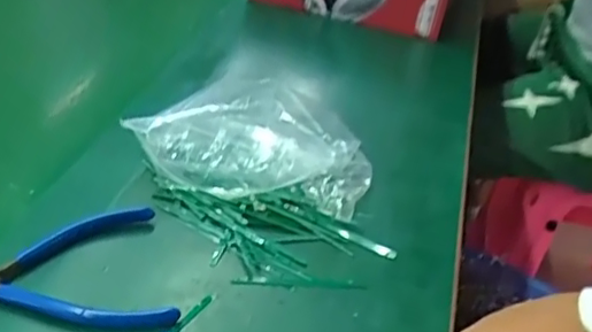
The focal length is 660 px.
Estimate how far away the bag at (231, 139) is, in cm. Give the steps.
Edge pixels: (120, 122), (371, 170)
Real size: about 19.4 cm
Apparent size = sqrt((371 - 120)^2 + (170 - 122)^2) = 256 px
Depth = focal length * real size / apparent size = 660 * 19.4 / 256 = 50.0 cm
